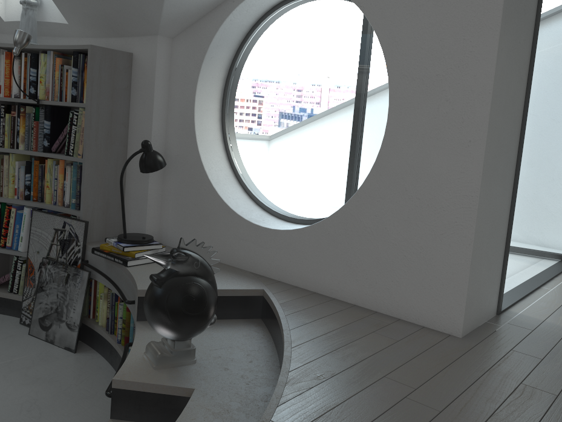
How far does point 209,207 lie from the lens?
11.8 feet

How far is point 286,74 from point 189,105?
30.2 meters

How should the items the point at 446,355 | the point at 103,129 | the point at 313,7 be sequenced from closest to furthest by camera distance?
the point at 446,355, the point at 103,129, the point at 313,7

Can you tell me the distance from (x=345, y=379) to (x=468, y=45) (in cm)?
158

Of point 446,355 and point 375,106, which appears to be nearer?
point 446,355

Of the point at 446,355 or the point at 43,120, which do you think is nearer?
the point at 446,355

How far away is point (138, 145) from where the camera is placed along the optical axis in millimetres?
3834

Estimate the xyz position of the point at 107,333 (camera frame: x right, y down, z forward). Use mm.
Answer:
(-1139, 803, 3550)

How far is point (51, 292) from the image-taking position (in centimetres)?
375

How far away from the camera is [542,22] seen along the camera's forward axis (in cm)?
2369

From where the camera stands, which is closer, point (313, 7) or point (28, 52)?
point (28, 52)

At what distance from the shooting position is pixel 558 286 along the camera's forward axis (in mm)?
3746

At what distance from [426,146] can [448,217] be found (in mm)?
358

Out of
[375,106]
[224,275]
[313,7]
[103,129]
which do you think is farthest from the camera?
[375,106]

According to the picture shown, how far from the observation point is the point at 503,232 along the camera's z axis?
2851 mm

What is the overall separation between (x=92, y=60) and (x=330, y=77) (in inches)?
1208

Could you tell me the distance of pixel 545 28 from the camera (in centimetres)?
2369

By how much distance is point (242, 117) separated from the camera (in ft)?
108

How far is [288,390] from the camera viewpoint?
1.91 meters

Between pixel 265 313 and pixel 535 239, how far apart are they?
2466cm

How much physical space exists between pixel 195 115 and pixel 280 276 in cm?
126

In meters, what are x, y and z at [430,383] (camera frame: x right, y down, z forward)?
(0.56, 0.65, 2.06)

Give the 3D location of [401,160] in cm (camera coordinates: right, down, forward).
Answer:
(61, -25, 270)
